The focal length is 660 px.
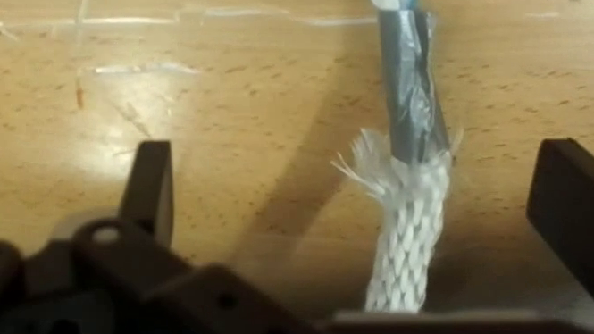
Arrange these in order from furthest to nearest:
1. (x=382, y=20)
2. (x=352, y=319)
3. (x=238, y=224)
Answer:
(x=238, y=224) > (x=382, y=20) > (x=352, y=319)

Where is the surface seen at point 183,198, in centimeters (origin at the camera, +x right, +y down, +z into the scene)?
(-4.8, 1.3, 27.4)

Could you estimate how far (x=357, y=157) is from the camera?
0.259 metres

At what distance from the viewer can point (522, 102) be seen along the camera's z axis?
24.3 cm

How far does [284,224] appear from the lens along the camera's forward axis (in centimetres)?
27.9

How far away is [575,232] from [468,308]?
0.166 metres

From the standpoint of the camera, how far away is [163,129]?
254 millimetres

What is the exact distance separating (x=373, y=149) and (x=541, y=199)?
0.325 feet

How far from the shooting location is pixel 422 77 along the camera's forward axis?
22.4cm

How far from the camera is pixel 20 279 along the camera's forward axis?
0.104 meters

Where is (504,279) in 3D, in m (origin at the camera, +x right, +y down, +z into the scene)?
(0.088, 0.048, 0.293)

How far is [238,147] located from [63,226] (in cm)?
8.4

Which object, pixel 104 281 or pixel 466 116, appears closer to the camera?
pixel 104 281

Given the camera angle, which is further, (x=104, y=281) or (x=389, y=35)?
(x=389, y=35)

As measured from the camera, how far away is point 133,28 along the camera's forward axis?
231 millimetres

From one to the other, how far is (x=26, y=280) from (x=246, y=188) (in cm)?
16.5

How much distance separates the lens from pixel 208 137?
0.256 m

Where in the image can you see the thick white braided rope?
[412,225]
